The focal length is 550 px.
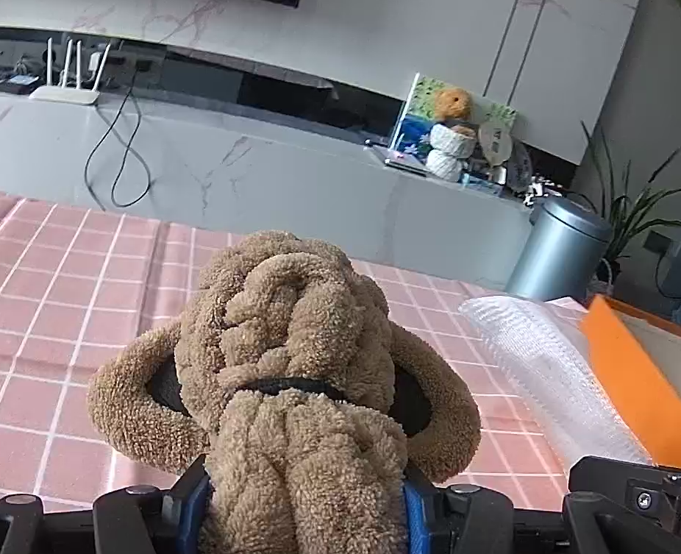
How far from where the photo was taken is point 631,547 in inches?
2.98

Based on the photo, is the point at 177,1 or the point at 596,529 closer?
the point at 596,529

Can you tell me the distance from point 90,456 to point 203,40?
1556mm

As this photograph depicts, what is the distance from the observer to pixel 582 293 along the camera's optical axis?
1.63 metres

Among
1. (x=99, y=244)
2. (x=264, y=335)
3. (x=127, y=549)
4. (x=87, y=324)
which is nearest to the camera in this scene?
(x=127, y=549)

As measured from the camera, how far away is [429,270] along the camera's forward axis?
5.793 ft

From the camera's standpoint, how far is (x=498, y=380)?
0.48m

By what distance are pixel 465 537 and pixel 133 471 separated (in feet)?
0.79

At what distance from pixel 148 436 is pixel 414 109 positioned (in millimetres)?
1723

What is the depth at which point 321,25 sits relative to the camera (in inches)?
62.53

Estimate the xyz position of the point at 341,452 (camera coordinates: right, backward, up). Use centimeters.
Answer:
(0.0, -11.8, -3.9)

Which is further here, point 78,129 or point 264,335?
point 78,129

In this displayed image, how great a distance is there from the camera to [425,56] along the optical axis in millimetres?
1685

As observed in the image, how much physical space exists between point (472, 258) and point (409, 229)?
0.25 meters

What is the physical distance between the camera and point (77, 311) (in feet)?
1.26

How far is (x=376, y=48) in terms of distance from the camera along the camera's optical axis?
65.00 inches

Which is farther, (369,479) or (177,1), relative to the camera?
(177,1)

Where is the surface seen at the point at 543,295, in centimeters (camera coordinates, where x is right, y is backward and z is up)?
(62.8, -162.1, -4.6)

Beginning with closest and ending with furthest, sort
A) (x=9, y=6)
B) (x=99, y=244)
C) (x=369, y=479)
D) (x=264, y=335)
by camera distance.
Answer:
(x=369, y=479) < (x=264, y=335) < (x=99, y=244) < (x=9, y=6)

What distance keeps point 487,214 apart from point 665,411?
4.839 feet

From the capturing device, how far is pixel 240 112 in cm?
164.1

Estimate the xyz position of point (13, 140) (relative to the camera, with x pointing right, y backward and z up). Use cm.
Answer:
(-91.5, -132.7, 41.2)

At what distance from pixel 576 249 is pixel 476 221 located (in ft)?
1.11
